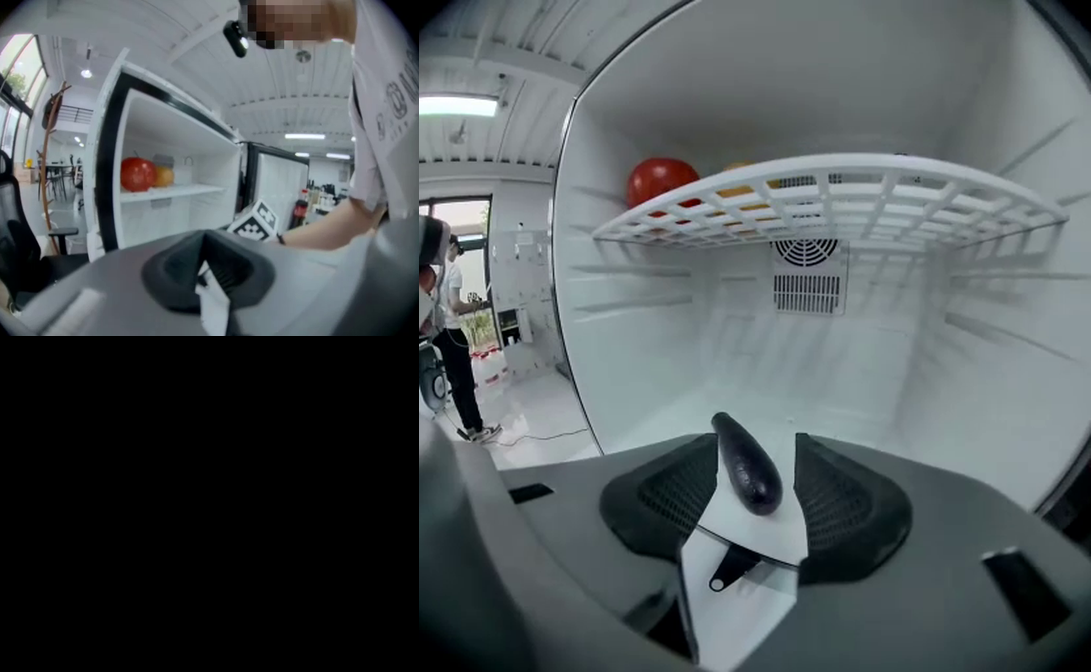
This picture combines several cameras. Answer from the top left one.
Q1. Depth reading at pixel (271, 102)? Use inches.
A1. 83.5 in.

Q2. What's the camera's distance to pixel (158, 137)? Use inches.
A2. 11.7 in.

Q3. What distance is pixel (128, 187) from the camera at? Use inches.
A3. 7.0 in.

Q4. From the camera's point of view, how much farther is pixel (237, 116) than pixel (185, 206)? Use inches.
A4. 99.3 in.

Q5. Would you say pixel (101, 202) lies more than 2 in from where the camera is? (Y/N)
A5. Y.

Q6. At what distance from the camera does pixel (288, 226) appear? Use inches.
A6. 18.3 in.

